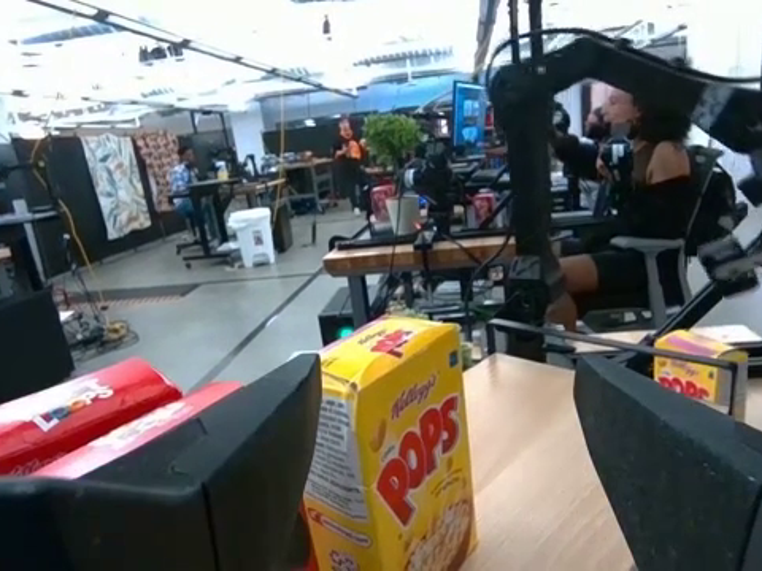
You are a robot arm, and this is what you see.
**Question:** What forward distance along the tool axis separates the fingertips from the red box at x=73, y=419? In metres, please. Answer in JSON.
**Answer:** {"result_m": 0.057}

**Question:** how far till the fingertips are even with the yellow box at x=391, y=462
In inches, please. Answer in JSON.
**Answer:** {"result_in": 2.6}

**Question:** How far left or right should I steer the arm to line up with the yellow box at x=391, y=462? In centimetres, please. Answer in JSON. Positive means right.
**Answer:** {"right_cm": -1.7}

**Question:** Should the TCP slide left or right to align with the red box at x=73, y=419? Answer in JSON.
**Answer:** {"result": "left"}

